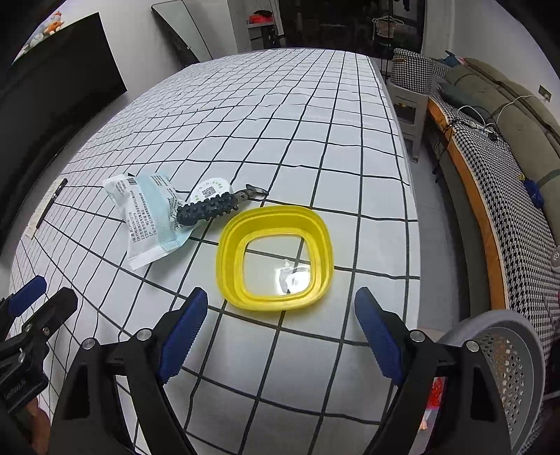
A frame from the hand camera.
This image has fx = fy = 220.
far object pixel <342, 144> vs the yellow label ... Not in this picture
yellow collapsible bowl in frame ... YES
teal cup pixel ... Not in the image
